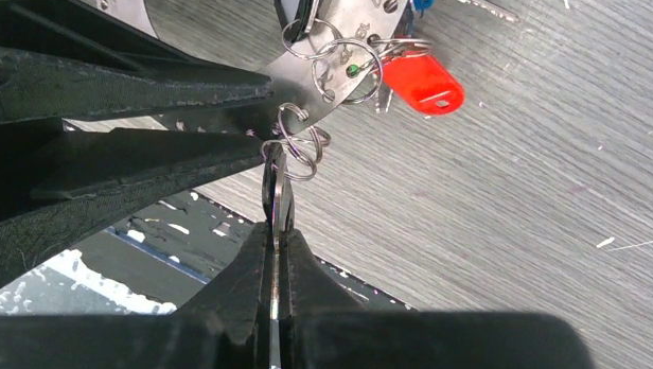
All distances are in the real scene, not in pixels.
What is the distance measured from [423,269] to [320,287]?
18.5cm

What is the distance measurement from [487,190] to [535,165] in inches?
0.97

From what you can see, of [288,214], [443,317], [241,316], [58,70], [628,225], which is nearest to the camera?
[443,317]

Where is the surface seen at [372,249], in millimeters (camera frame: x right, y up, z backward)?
(26, -37, -265)

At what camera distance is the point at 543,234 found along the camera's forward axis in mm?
243

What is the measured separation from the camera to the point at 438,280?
269 millimetres

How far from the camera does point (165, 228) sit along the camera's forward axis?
282mm

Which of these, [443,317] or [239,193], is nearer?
[443,317]

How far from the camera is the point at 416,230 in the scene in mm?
254

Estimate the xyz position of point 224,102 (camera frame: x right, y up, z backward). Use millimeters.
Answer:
(-31, 25, -135)

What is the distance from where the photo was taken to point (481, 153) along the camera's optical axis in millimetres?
225

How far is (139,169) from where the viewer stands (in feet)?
0.43

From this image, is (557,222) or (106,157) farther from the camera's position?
(557,222)

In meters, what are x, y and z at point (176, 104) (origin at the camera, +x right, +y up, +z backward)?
(-0.042, 0.023, -0.126)

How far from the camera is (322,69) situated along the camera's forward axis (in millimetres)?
151

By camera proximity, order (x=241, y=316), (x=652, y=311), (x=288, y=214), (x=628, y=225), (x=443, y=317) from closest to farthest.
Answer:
(x=443, y=317) < (x=241, y=316) < (x=288, y=214) < (x=628, y=225) < (x=652, y=311)

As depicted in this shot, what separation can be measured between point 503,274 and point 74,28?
9.29 inches

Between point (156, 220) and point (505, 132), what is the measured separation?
20.4 centimetres

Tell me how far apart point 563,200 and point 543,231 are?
0.78 inches

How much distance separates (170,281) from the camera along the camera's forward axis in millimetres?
301

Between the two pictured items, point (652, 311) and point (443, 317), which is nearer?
point (443, 317)

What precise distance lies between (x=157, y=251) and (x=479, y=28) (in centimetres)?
22.8

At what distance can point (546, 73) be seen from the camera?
202 mm
